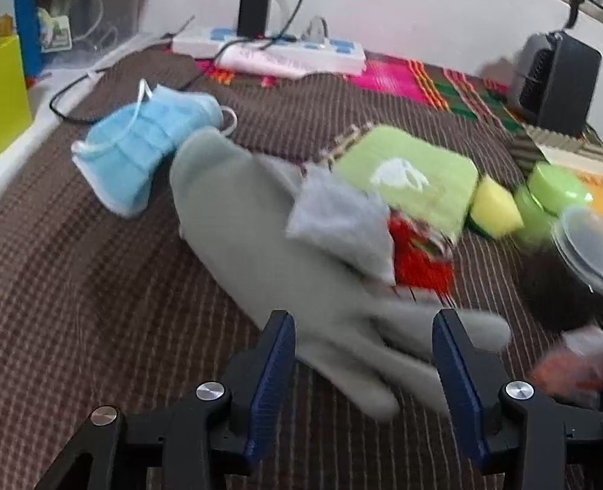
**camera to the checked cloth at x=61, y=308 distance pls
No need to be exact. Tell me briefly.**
Estimated at 175mm.

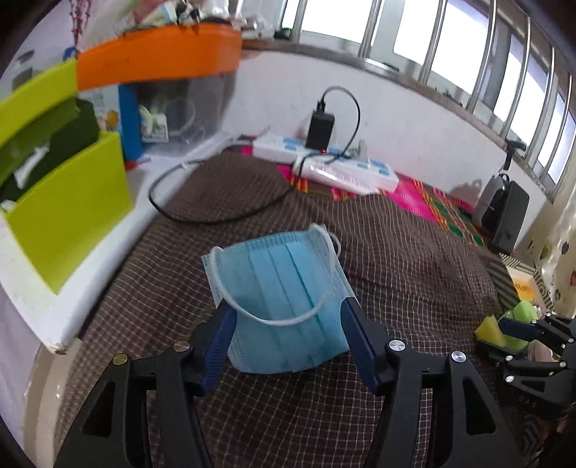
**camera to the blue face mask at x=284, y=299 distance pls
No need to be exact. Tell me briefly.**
Estimated at 116mm.

